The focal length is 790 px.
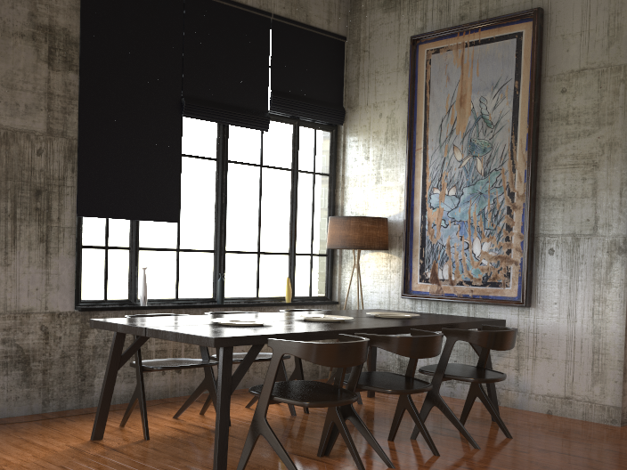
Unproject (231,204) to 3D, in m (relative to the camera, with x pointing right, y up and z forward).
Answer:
(-0.95, 0.35, 9.12)

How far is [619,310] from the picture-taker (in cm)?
780

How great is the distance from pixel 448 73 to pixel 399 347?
440 cm

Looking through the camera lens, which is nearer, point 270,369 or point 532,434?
point 270,369

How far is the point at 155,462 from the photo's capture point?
5.70 m

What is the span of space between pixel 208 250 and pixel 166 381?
5.09 feet

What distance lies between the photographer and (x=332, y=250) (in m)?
10.3

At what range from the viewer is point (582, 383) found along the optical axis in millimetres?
8019

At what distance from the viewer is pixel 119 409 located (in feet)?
25.1

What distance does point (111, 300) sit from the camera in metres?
7.96

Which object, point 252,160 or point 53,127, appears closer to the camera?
point 53,127

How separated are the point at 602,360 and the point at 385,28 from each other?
477cm

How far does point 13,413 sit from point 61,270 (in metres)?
1.41

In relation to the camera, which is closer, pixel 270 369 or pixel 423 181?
pixel 270 369

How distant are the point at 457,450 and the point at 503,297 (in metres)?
2.56

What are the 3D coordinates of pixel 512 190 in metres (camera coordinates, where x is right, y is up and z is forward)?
(2.12, 0.47, 8.61)

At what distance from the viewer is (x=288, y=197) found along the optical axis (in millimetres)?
9781

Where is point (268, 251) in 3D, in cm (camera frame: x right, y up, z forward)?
(-55, -20, 954)

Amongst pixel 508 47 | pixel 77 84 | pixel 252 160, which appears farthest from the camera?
pixel 252 160

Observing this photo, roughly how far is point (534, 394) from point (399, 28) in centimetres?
463

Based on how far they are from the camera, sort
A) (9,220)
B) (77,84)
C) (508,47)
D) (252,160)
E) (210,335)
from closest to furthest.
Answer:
(210,335)
(9,220)
(77,84)
(508,47)
(252,160)

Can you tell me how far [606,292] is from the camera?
7904mm

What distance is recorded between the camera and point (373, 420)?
7557 millimetres
